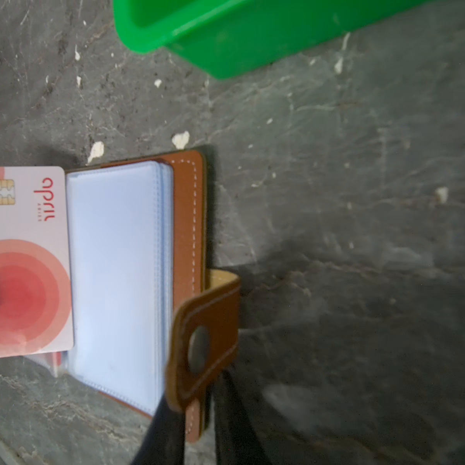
If one arm comes in from the left edge of the photo and another from the right, which arm is nearer to the red-orange circle seen at column 26, row 278, right or left?
left
Say someone nudges the red-orange circle seen at column 26, row 278 straight away from the middle of the picture. Would it slide right or left?
left
